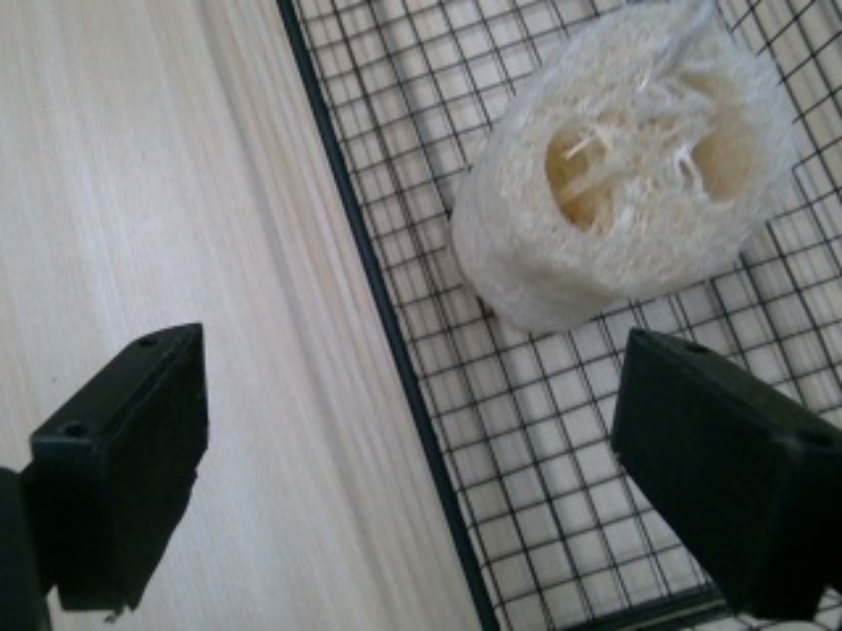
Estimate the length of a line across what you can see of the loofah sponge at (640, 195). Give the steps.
True span: about 5.9 cm
Edges: (530, 79), (715, 273)
Apparent span = sqrt((715 - 530)^2 + (273 - 79)^2) = 268 px
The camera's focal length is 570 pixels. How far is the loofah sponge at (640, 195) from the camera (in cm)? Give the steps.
Depth = focal length * true span / apparent span = 570 * 5.9 / 268 = 12.5 cm
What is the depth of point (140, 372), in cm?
8.1
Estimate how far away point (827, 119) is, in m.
0.20
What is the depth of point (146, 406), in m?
0.07
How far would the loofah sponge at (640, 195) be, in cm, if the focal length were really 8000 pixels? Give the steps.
Depth = focal length * true span / apparent span = 8000 * 5.9 / 268 = 176.1 cm
